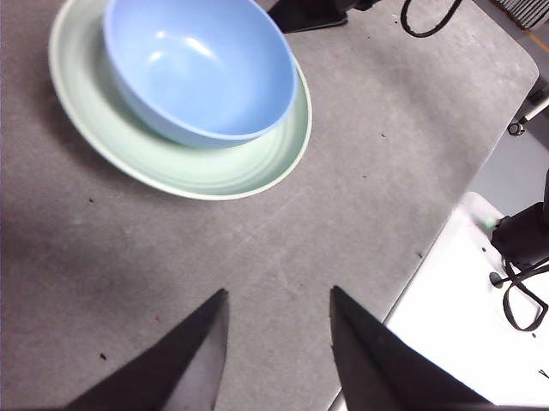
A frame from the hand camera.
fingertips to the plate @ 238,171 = 25.9 cm
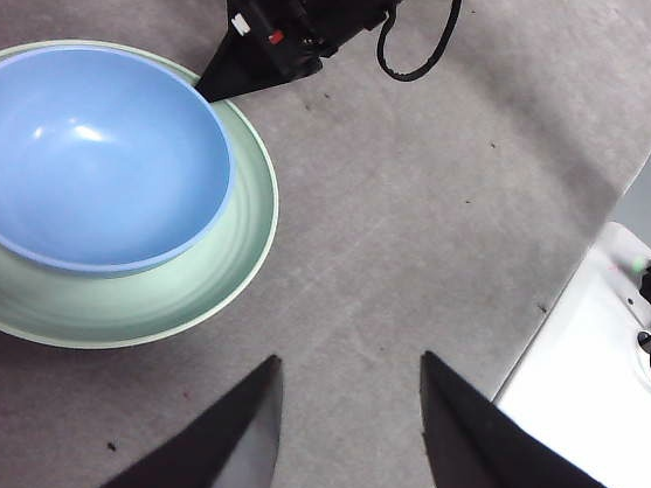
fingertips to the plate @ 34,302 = 22.1 cm
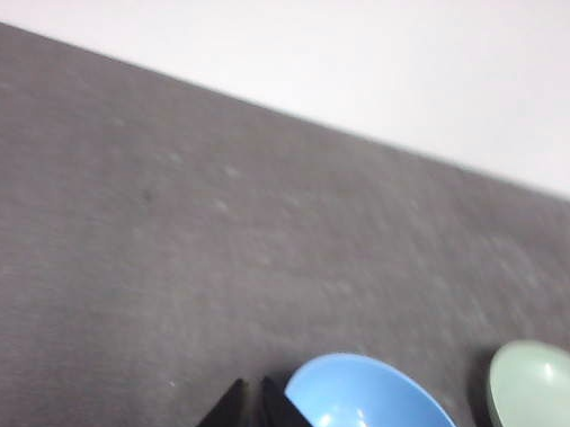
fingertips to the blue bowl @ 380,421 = 26.9 cm
